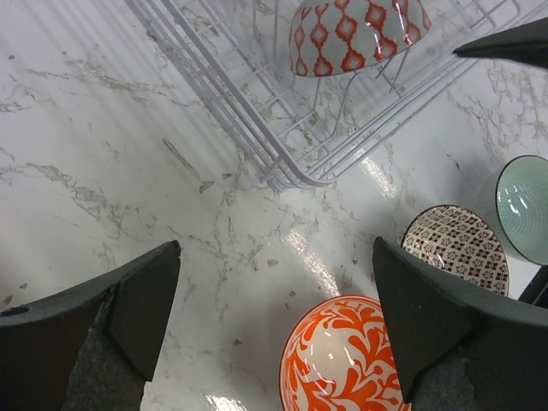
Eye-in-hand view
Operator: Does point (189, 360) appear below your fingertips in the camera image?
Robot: yes
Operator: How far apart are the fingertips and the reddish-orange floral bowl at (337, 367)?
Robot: ~194 mm
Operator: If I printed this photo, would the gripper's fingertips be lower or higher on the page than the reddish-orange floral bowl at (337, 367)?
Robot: higher
